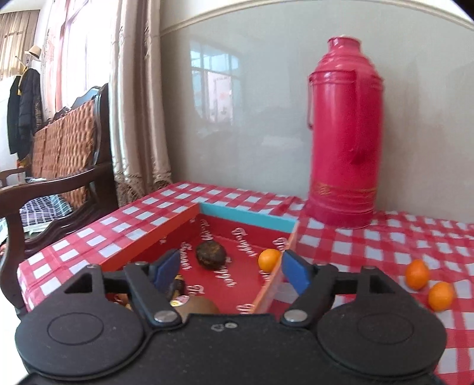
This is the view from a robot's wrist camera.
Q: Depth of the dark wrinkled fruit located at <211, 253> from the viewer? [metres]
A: 0.284 metres
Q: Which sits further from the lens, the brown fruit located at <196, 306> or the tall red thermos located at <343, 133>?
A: the tall red thermos
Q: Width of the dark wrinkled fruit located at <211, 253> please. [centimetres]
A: 4.4 centimetres
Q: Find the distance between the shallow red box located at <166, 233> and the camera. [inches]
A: 11.8 inches
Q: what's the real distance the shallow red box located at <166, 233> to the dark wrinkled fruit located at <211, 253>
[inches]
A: 2.8 inches
